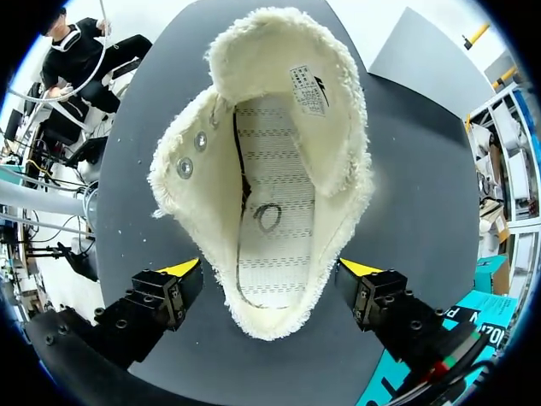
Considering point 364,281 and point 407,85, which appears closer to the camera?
point 364,281

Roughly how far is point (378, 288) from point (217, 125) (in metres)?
0.120

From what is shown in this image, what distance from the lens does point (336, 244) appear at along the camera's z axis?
0.275 feet

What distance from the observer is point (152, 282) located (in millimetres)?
65

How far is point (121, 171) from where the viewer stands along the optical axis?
167 millimetres

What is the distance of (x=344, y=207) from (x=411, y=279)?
7.42 inches

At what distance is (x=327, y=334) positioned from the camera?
0.494 feet

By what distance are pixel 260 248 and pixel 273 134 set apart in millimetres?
106

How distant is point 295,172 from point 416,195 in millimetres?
160

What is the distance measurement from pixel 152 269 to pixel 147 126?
0.170m

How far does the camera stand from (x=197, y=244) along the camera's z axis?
0.294 feet

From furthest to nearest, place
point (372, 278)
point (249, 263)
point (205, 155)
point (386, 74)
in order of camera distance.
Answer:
point (386, 74) > point (249, 263) > point (205, 155) > point (372, 278)

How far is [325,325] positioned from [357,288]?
0.116m

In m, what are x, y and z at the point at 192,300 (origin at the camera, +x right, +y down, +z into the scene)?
(-0.048, 0.060, 0.093)

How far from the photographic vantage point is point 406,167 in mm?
173

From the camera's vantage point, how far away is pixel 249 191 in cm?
15.5

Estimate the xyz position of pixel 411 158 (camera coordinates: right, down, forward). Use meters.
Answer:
(0.181, -0.056, 0.174)

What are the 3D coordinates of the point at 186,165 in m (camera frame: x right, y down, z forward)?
(-0.041, -0.018, 0.080)

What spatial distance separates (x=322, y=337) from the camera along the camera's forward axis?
15.0 centimetres

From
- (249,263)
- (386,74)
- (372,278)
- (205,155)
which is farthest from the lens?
(386,74)

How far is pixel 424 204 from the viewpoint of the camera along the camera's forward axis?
0.168m

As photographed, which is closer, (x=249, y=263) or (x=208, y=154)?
(x=208, y=154)

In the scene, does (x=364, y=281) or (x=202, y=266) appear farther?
(x=202, y=266)
